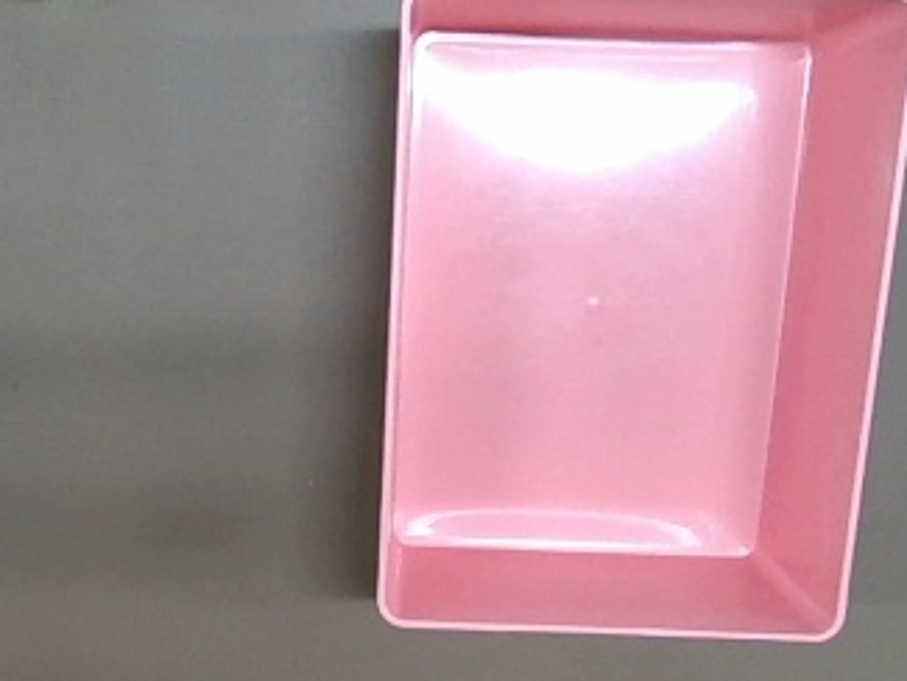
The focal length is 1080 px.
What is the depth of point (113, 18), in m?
0.60
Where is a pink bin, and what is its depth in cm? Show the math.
Pixel: (643, 219)
Opposite edges: (394, 298), (881, 318)
Span in the image = √((881 - 394)² + (318 - 298)²) = 487 px
Actual span ≈ 25.4 cm
Depth = focal length × actual span / span in the image = 1080 × 25.4 / 487 = 56.3 cm
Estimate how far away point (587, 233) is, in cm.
61.5
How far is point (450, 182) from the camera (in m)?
0.61
